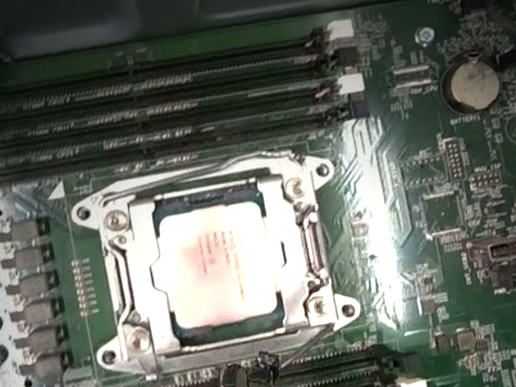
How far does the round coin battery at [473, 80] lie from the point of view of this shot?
About 209 mm
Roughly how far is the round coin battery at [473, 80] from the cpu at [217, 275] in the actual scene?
About 128 mm
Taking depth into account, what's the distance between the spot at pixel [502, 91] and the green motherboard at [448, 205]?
About 54 mm
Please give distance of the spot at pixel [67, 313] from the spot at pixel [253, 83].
About 115 mm
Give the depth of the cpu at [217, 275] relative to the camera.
About 191 mm
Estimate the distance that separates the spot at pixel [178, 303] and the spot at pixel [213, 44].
About 102 mm
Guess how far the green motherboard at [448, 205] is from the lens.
About 213 mm
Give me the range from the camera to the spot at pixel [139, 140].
About 195 mm
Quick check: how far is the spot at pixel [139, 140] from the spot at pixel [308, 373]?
About 112 mm
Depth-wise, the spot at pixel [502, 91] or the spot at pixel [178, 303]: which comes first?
The spot at pixel [178, 303]
